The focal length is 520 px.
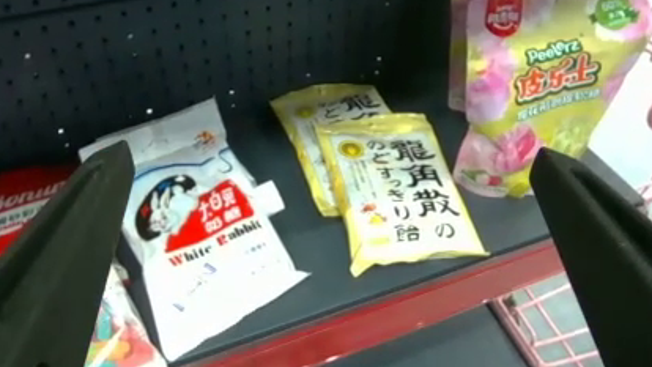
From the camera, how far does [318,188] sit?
53.1 centimetres

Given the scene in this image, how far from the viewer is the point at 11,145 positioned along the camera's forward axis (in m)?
0.523

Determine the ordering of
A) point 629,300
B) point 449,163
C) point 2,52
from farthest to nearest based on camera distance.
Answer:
point 449,163, point 2,52, point 629,300

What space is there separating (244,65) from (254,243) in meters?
0.225

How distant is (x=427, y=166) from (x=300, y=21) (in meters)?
0.210

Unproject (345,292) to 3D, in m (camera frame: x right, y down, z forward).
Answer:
(0.017, 0.097, 0.463)

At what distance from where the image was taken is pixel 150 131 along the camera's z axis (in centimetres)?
49.5

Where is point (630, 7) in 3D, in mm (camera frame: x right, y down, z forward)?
(271, -157, 473)

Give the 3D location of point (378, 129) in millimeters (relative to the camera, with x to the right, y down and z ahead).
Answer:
(58, -59, 575)

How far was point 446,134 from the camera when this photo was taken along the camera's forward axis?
23.23 inches

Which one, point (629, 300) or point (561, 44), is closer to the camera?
point (629, 300)

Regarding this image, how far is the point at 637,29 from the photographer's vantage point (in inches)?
18.66

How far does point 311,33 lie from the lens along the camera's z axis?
584 millimetres

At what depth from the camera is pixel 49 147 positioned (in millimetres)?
543

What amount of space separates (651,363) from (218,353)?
14.83 inches

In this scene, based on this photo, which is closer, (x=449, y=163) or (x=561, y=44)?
(x=561, y=44)

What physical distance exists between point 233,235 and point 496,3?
1.001ft

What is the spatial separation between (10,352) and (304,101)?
55.6 cm

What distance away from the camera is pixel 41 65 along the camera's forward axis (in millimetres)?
481

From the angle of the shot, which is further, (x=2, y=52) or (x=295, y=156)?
(x=295, y=156)

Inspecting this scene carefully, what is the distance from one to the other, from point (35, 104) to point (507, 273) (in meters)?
0.501

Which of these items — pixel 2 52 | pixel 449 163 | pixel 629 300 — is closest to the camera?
pixel 629 300

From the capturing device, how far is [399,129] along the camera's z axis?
57.8 centimetres
